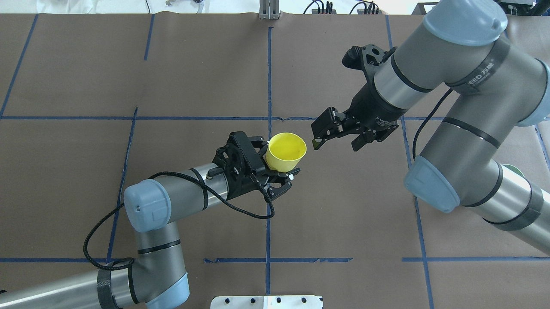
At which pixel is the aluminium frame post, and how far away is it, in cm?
(268, 9), 99.1 cm
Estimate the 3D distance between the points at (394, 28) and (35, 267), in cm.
125.5
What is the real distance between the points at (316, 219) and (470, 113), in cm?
49.3
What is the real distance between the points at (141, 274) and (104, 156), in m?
0.470
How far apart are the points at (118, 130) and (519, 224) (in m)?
0.934
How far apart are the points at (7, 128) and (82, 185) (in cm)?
30.6
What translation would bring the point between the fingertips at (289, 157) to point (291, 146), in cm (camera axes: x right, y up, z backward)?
0.5, 2.5, 0.8
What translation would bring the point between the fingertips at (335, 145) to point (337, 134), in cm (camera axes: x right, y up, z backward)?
-1.2, 1.6, 7.5
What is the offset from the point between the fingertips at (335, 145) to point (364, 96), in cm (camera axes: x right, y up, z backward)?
1.8, 7.2, 13.3
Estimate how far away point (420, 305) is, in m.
0.722
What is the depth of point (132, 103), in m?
0.907
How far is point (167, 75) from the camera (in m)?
0.942
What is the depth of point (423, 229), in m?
0.787
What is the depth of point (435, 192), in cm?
38.6
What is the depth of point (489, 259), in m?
0.761
